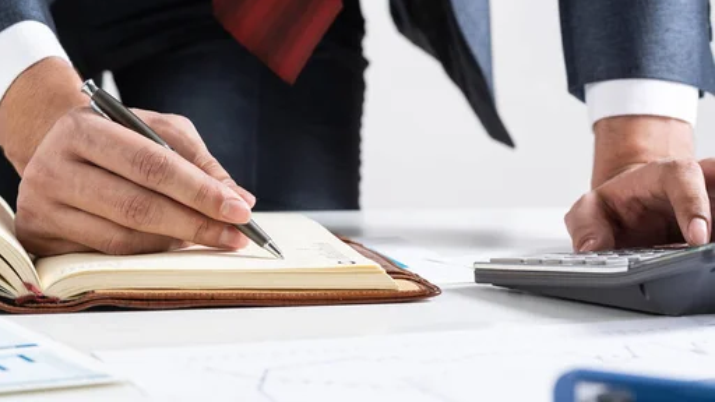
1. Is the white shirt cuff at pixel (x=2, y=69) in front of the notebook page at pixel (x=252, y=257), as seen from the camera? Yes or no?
no
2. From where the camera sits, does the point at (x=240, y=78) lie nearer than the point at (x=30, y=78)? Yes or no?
no
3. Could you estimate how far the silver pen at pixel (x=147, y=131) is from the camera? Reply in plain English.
The silver pen at pixel (x=147, y=131) appears at a camera distance of 88.2cm.
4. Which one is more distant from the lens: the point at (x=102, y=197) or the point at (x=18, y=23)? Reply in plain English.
Depth comparison of the point at (x=102, y=197) and the point at (x=18, y=23): the farther is the point at (x=18, y=23).
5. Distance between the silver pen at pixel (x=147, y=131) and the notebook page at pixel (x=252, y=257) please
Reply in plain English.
The silver pen at pixel (x=147, y=131) and the notebook page at pixel (x=252, y=257) sit about 9.6cm from each other.
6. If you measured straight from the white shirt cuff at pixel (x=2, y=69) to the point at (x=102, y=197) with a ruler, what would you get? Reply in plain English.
In the real scene, the white shirt cuff at pixel (x=2, y=69) and the point at (x=102, y=197) are separated by 17.3cm, point to point.
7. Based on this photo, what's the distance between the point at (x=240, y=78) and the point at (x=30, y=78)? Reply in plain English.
The actual distance between the point at (x=240, y=78) and the point at (x=30, y=78) is close to 34.7cm.
